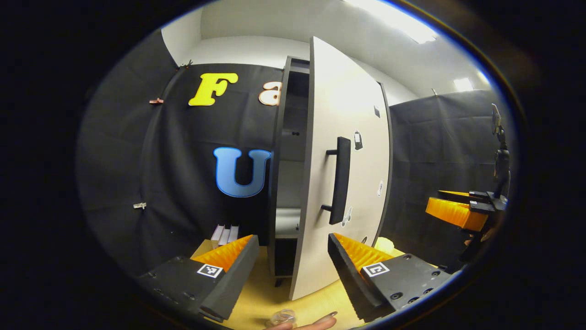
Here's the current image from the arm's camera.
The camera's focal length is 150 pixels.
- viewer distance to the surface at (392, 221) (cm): 105.0
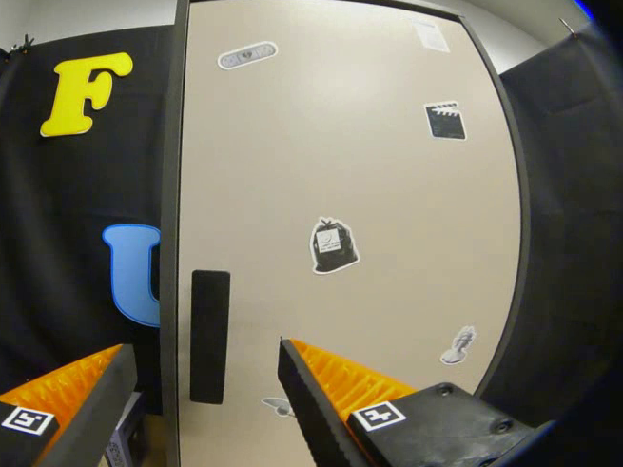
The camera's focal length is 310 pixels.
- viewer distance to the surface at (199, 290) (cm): 24.2
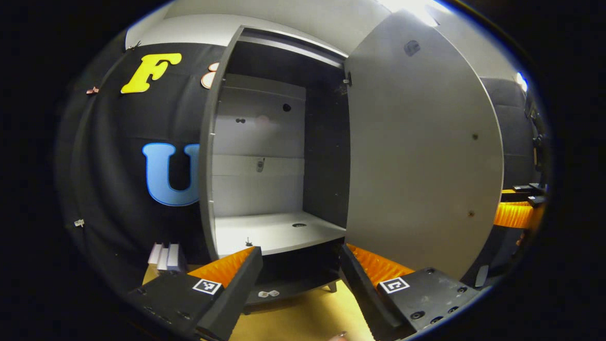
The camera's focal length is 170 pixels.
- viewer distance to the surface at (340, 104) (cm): 47.8
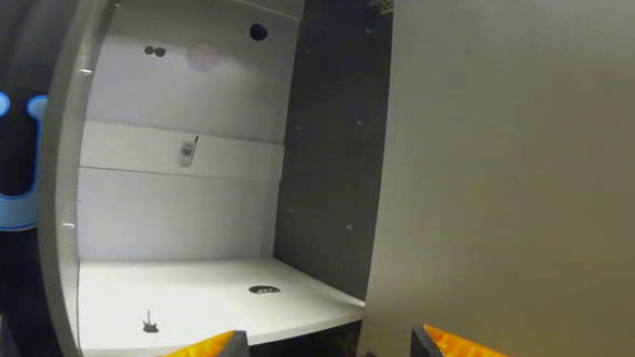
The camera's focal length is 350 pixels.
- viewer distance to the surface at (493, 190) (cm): 30.5
